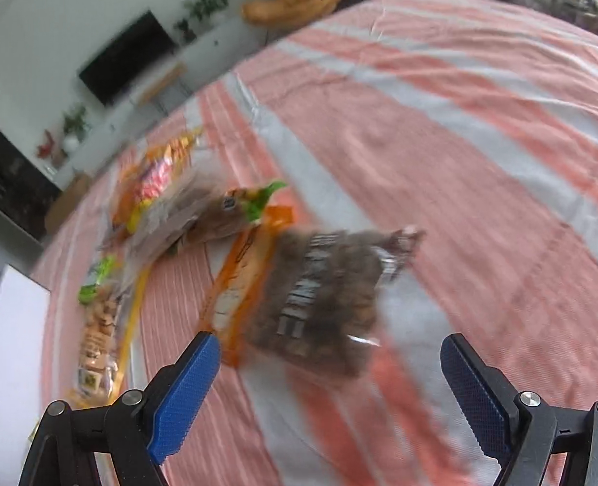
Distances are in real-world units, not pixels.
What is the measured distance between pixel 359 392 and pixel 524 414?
0.263 feet

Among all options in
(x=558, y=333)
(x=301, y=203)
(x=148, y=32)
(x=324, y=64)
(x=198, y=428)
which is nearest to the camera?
(x=558, y=333)

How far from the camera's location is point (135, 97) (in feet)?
7.071

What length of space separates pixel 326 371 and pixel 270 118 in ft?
0.830

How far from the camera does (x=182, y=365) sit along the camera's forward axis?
90 millimetres

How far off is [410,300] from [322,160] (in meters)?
0.128

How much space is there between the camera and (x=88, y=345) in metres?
0.205

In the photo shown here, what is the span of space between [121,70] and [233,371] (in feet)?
9.728

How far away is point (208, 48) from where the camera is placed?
2.120 m

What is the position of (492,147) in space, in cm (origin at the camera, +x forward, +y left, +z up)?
(15.6, -12.2, 6.3)

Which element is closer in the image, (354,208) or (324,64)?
(354,208)

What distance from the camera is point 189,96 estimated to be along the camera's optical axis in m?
2.325

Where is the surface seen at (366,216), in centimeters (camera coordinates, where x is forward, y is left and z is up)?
(17.3, -3.9, 1.6)

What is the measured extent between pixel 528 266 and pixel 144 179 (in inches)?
14.13

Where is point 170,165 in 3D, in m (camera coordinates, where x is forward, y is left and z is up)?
(0.321, 0.152, 0.091)

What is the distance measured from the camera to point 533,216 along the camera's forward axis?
12.2 cm

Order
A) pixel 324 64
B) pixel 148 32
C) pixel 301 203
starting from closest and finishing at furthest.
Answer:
pixel 301 203 < pixel 324 64 < pixel 148 32

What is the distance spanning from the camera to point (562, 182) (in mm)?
121

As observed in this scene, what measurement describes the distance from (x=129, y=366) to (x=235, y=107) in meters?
0.321

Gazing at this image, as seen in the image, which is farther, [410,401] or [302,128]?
[302,128]

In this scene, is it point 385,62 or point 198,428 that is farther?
point 385,62

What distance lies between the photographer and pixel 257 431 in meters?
0.133

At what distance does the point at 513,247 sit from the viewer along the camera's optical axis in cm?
12.1
